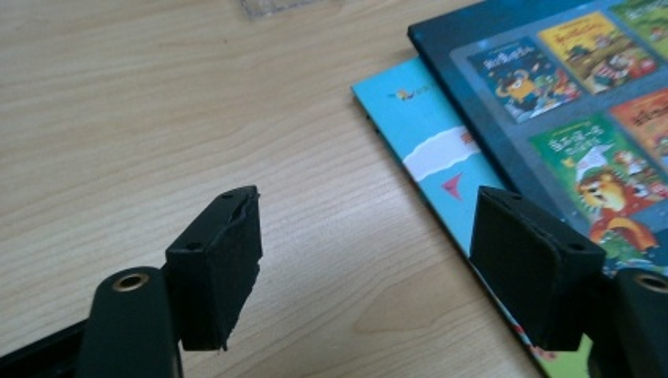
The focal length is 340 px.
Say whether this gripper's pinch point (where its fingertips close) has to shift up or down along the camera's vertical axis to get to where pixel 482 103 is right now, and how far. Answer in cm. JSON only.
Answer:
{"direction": "up", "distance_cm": 5.4}

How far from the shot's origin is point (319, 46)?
0.803 feet

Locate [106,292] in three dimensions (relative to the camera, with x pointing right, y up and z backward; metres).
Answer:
(-0.042, -0.019, -0.062)

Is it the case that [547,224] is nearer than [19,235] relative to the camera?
Yes

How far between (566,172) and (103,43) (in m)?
0.298

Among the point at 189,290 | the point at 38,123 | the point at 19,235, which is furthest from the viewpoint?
the point at 38,123

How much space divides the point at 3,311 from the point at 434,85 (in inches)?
9.40

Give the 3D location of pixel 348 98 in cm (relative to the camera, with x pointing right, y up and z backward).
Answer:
(0.9, 5.9, -22.0)

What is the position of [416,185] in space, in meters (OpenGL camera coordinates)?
(0.044, 0.003, -0.183)

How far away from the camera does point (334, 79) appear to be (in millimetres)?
228

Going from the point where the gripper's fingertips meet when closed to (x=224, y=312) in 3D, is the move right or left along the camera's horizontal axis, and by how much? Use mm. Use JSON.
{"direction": "left", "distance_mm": 34}

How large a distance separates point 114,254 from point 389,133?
15.3cm

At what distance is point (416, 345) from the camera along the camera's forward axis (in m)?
0.147

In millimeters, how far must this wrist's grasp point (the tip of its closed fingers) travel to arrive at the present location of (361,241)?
59

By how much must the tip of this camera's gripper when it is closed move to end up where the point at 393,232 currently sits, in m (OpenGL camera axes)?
(0.020, -0.014, -0.060)

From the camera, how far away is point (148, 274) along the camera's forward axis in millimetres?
67

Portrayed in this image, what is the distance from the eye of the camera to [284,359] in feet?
0.466

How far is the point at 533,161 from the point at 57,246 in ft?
0.765

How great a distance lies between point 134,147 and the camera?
0.194 metres

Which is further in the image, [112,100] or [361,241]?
[112,100]

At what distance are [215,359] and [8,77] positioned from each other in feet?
0.741

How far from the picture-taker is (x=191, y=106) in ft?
0.693

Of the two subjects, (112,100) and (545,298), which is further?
(112,100)

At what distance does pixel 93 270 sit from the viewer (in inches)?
6.21

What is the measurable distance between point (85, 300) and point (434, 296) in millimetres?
157

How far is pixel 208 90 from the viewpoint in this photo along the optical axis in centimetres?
21.8

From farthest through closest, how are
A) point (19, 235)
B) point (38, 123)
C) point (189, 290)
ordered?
point (38, 123) → point (19, 235) → point (189, 290)
